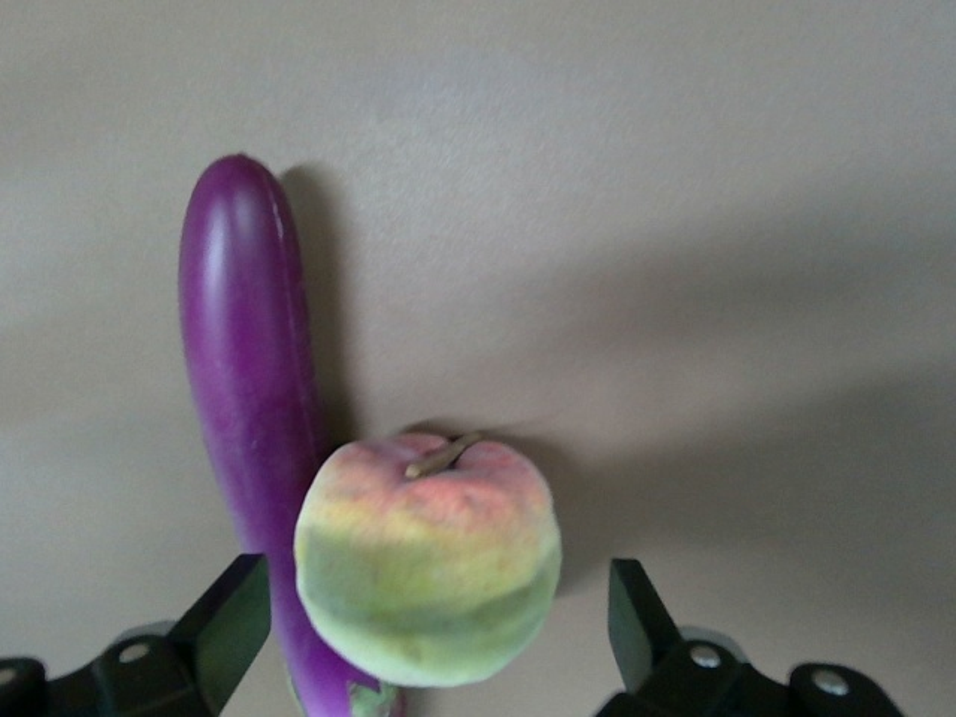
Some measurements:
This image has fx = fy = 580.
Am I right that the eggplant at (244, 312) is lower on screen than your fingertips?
no
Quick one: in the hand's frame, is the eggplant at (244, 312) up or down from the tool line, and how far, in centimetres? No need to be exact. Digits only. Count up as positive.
7
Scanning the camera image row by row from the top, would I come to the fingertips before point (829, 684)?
yes
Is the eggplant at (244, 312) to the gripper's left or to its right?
left
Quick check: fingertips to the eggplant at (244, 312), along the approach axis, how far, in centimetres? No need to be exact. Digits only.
2
